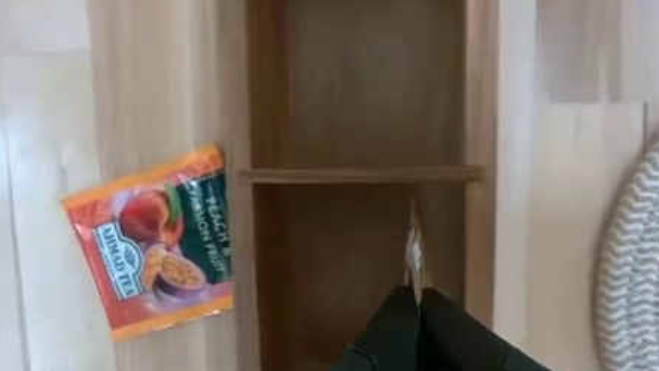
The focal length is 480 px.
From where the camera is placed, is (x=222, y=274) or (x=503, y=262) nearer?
(x=503, y=262)

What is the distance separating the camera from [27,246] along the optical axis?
0.22 meters

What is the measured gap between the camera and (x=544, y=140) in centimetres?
17.0

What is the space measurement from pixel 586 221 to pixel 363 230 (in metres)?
0.08

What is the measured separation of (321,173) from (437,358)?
10.4 centimetres

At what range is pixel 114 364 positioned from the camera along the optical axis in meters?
0.22

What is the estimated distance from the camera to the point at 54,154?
0.704 feet

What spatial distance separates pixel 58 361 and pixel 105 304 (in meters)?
0.04

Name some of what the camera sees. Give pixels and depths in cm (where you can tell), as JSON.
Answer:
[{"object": "thin sachet", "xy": [413, 254]}, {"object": "red-orange sachet", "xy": [155, 242], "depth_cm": 20.1}]

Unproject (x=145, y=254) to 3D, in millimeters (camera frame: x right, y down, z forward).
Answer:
(-75, 28, 203)

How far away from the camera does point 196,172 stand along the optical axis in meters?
0.20

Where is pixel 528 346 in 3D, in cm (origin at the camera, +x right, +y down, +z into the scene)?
(7.6, 6.2, 17.5)

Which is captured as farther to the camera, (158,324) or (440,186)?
(158,324)

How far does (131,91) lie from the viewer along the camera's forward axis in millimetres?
205

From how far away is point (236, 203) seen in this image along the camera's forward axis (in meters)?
0.19

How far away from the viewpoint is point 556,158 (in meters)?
0.17

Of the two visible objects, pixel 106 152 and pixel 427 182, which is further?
pixel 106 152

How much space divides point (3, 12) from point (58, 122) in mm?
50
